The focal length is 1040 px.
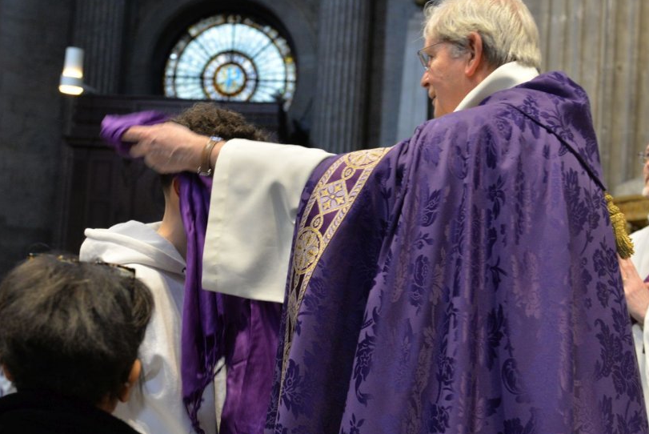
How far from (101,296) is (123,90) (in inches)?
640

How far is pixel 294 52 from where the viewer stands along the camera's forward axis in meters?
17.6

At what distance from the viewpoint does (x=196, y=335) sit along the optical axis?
2167 mm

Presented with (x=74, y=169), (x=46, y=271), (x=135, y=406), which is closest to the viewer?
(x=46, y=271)

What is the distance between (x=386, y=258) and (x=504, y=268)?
0.22 m

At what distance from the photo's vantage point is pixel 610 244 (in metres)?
2.02

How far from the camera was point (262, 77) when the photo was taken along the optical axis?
17.8m

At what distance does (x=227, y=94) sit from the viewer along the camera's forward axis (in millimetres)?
17955

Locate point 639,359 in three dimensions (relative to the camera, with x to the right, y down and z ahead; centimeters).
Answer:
(99, 45, 329)

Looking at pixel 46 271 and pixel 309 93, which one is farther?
pixel 309 93

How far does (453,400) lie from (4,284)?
0.77 m

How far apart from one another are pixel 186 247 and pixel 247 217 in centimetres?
22

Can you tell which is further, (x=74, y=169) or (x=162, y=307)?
(x=74, y=169)

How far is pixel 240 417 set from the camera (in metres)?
2.16

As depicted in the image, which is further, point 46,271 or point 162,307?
point 162,307

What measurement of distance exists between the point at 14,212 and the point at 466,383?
15927 millimetres

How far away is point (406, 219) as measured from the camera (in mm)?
1919

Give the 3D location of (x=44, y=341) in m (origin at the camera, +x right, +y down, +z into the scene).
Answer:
(-0.38, 0.17, 1.41)

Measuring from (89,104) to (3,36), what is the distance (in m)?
2.56

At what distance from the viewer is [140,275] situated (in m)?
2.19

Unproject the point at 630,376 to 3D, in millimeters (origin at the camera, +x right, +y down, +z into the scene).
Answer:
(575, 299, 1953)

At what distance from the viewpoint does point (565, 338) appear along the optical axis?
1815 mm

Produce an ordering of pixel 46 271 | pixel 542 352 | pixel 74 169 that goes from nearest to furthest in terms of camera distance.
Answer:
1. pixel 46 271
2. pixel 542 352
3. pixel 74 169
